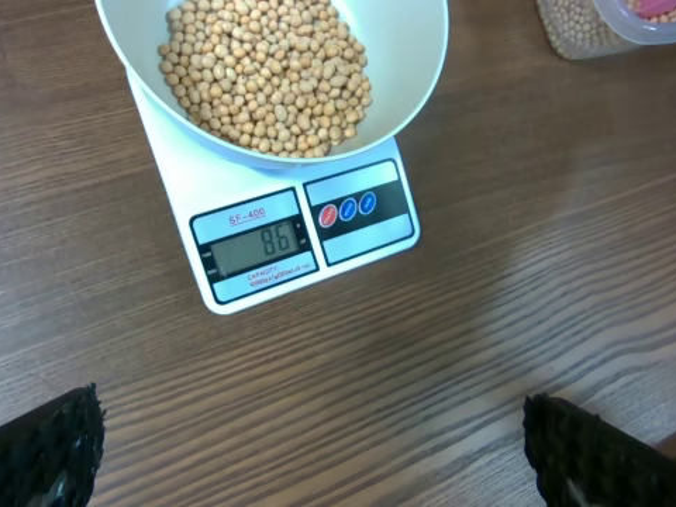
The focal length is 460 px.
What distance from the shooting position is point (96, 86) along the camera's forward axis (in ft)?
0.903

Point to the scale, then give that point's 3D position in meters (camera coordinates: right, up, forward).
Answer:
[296, 247], at (-0.027, 0.004, 0.289)

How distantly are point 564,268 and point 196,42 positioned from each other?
31.4 centimetres

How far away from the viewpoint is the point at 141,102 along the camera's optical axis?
0.262 meters

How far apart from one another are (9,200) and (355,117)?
0.675 feet

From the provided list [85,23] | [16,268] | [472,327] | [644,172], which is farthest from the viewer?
[644,172]

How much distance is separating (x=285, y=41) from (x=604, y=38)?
24.8 cm

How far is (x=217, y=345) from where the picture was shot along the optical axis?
28.3 cm

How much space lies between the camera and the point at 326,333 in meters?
0.306

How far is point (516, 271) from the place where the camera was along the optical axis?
357mm

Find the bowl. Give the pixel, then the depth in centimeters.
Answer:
(420,89), 23.4 centimeters

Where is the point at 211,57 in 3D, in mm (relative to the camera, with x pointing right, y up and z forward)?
(-70, 108, 249)

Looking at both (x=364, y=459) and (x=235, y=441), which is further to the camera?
(x=364, y=459)

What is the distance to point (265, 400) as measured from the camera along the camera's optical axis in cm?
28.9

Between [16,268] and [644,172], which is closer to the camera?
[16,268]

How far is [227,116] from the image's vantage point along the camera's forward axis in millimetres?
249

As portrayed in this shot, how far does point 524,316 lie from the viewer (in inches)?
13.99

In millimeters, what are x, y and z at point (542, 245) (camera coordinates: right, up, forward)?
(163, 6, 367)

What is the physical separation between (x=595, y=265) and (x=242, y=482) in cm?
31.8
